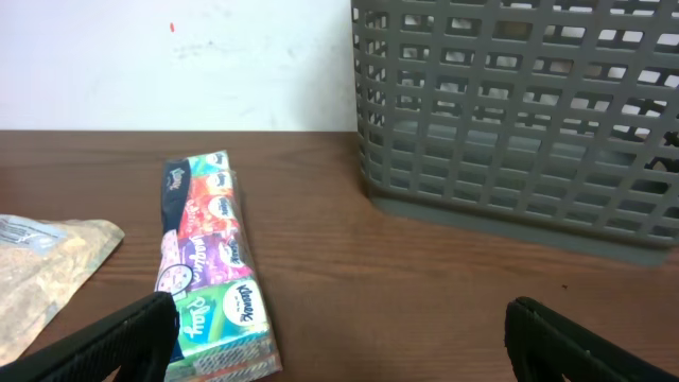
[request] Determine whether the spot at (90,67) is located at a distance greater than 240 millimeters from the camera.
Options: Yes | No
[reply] Yes
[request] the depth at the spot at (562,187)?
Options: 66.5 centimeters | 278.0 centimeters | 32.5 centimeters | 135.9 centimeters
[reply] 32.5 centimeters
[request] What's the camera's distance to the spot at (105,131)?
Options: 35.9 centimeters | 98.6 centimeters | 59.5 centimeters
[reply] 59.5 centimeters
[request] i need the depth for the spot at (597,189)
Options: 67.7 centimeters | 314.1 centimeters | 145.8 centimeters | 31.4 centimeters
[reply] 31.4 centimeters
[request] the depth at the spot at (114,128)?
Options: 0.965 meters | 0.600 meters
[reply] 0.600 meters
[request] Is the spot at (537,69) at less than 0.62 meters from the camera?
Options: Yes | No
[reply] Yes
